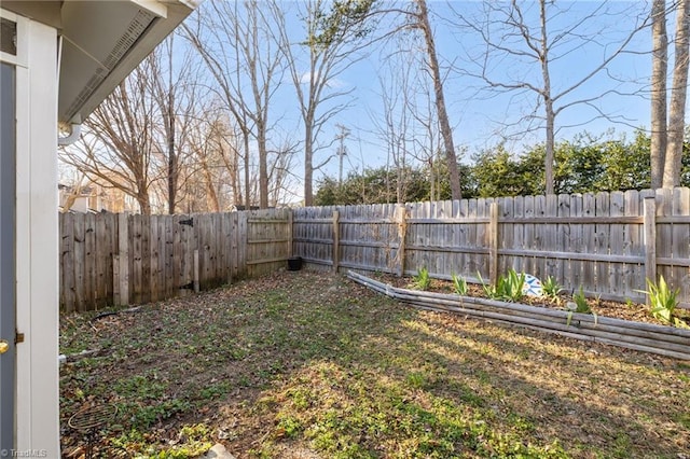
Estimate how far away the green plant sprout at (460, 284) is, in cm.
493.0
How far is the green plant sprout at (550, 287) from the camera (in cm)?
447.3
